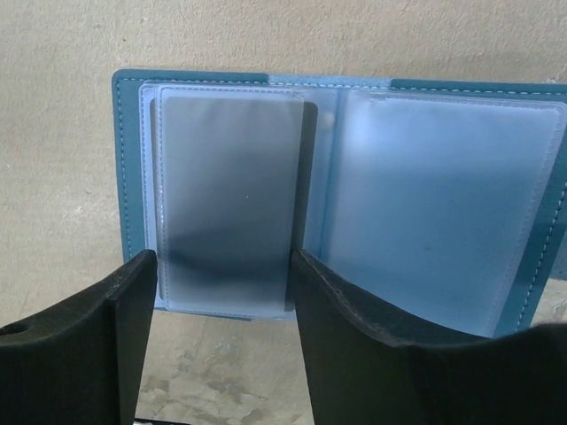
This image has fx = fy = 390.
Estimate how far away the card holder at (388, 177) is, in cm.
14.5
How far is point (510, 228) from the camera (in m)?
0.139
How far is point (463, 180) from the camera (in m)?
0.134
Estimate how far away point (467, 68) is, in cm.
13.1
